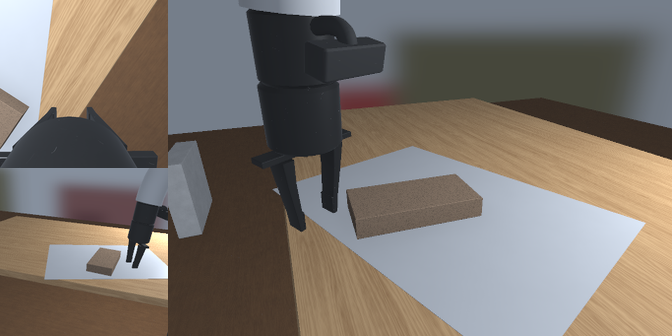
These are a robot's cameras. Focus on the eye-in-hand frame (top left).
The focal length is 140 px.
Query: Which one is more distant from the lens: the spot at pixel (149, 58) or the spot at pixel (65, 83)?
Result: spot at pixel (149, 58)
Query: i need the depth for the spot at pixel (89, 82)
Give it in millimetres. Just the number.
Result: 250
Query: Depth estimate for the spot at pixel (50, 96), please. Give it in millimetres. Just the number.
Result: 253
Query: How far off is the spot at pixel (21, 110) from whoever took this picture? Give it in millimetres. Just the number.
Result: 231
